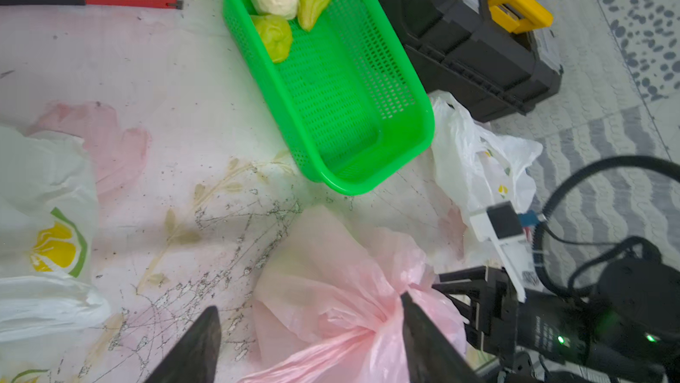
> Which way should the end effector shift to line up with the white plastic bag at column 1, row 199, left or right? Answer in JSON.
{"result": "left"}
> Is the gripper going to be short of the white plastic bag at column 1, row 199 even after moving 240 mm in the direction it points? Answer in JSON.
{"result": false}
